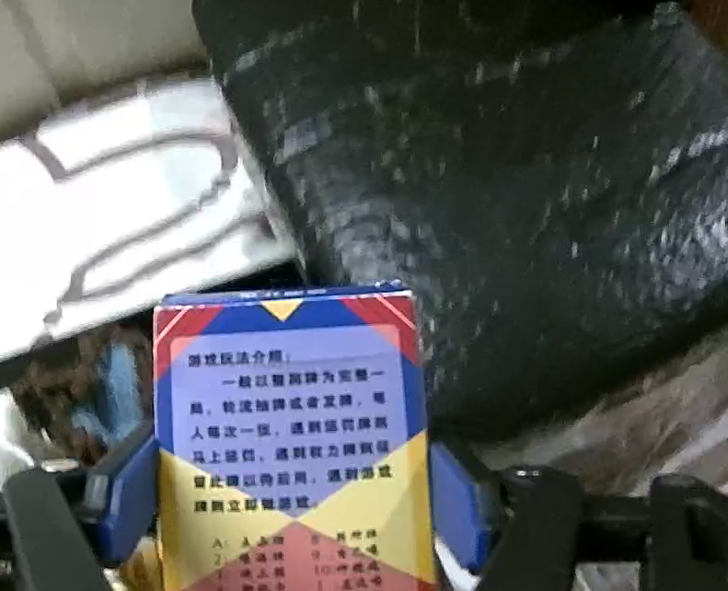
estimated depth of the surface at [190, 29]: 46.6 centimetres
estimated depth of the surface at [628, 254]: 25.2 centimetres
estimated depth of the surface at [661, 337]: 23.9 centimetres
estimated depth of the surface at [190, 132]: 44.1 centimetres
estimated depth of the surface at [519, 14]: 33.5 centimetres
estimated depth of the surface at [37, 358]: 26.6 centimetres
